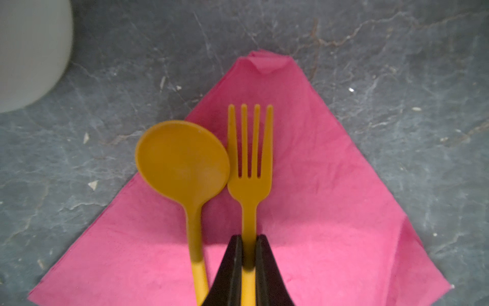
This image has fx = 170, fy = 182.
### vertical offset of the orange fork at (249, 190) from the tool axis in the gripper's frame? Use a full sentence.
The TCP, moving up or down in the gripper's own frame to center on the orange fork at (249, 190), needs to go 3.0 centimetres up.

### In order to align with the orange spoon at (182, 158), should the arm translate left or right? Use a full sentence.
To grasp the orange spoon at (182, 158), the jaws have to slide left.

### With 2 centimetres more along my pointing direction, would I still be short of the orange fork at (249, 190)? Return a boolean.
False

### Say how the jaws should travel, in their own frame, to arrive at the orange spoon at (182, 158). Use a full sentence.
Measured from the fingertips in the tool frame, the orange spoon at (182, 158) lies 2.9 centimetres to the left, 4.9 centimetres up and 0.7 centimetres forward.

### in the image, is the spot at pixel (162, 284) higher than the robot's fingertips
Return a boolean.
False.

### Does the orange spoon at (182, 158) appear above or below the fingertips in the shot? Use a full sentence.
The orange spoon at (182, 158) appears above the fingertips in the shot.

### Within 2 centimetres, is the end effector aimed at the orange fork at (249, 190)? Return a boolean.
False

